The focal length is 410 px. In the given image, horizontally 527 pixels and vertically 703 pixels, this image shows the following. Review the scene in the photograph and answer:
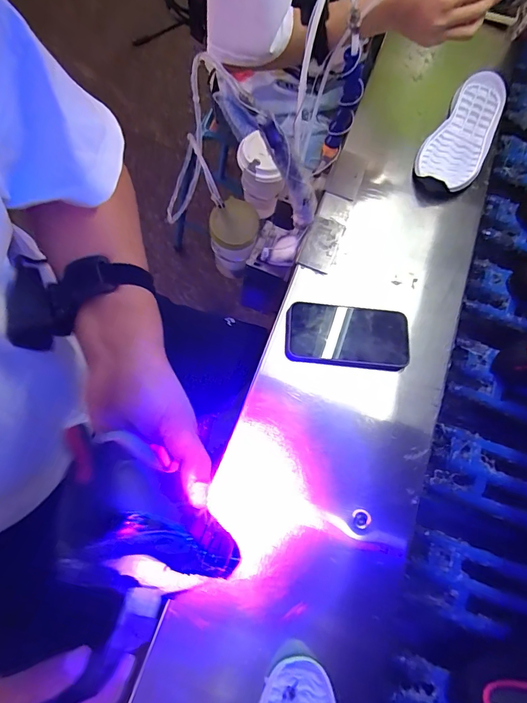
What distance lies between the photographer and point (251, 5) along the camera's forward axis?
518 mm

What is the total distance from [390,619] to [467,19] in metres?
0.76

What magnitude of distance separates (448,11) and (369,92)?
69.4cm

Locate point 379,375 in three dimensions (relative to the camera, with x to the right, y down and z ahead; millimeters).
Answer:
(216, 45, 756)

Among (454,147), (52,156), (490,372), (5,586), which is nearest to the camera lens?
(52,156)

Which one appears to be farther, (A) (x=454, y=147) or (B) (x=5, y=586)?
(A) (x=454, y=147)

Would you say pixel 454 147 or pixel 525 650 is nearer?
pixel 525 650

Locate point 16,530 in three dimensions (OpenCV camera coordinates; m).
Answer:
(-0.279, 0.202, 0.458)

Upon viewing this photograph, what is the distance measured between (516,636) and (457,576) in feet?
0.34

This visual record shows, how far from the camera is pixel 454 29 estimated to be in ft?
1.72

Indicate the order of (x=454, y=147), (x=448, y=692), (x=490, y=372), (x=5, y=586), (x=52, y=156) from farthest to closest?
(x=454, y=147) → (x=490, y=372) → (x=448, y=692) → (x=5, y=586) → (x=52, y=156)

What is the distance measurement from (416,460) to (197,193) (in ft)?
4.05

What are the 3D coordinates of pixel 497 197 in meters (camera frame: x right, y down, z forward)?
(0.415, -0.274, 0.720)

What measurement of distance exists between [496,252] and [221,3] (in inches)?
22.02

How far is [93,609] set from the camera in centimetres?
41.6

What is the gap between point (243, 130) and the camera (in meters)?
0.81

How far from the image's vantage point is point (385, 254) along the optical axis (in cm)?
59.8

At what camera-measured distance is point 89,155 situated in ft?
0.98

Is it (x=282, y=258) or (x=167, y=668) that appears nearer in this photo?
(x=282, y=258)

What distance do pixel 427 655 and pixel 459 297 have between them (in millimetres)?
464

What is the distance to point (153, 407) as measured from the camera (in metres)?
0.28

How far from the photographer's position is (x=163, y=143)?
1.57 m

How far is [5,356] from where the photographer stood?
310 millimetres
